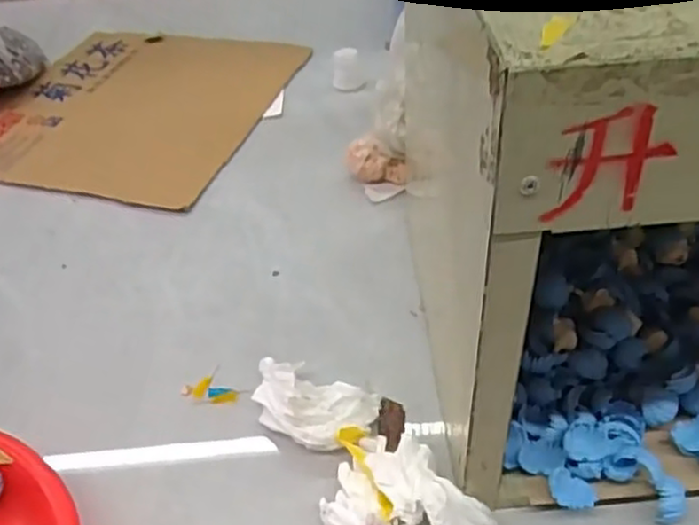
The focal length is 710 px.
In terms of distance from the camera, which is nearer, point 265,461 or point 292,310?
point 265,461

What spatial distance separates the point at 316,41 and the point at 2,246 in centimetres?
44.9

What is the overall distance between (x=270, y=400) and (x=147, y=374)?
0.101m

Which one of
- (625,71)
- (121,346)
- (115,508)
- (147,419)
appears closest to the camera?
(625,71)

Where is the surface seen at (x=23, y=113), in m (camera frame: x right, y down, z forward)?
(-0.362, -0.165, 0.790)

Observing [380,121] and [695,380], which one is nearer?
[695,380]

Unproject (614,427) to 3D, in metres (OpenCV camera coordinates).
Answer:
(0.156, 0.098, 0.421)

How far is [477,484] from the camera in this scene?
0.402 metres

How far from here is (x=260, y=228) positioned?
2.049 feet

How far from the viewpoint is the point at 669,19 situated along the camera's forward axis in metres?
0.252

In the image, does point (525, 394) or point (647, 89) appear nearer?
point (647, 89)

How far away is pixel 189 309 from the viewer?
55.2 centimetres

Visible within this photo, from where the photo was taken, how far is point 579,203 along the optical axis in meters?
0.271

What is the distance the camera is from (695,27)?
247 mm

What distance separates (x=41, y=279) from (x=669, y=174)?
1.648 feet

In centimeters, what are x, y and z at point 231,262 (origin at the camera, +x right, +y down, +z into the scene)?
(-9.8, 0.0, 58.9)

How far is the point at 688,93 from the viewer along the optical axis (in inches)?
9.57

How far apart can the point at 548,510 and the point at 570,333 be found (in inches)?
4.30

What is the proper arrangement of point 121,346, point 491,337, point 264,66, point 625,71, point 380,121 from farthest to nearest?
point 264,66, point 380,121, point 121,346, point 491,337, point 625,71

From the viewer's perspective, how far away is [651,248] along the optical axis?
1.671 feet

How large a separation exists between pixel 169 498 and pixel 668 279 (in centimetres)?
36.7

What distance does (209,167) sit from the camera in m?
0.700

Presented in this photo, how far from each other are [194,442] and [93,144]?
0.401 meters
